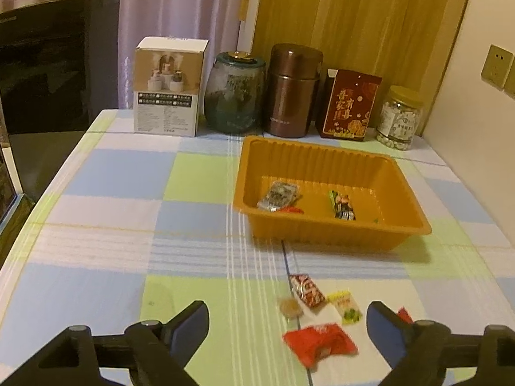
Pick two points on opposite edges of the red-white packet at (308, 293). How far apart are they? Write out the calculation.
Real size ≈ 5.0 cm
Endpoints: (293, 274), (319, 307)
Size in pixels = √((319 − 293)² + (307 − 274)²) = 42 px
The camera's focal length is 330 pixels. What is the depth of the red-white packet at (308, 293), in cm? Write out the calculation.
Depth = focal length × real size / size in pixels = 330 × 5.0 / 42 = 39.3 cm
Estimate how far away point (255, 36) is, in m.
0.637
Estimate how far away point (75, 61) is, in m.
0.628
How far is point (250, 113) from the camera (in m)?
0.647
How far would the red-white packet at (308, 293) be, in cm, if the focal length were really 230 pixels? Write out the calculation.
Depth = focal length × real size / size in pixels = 230 × 5.0 / 42 = 27.4 cm
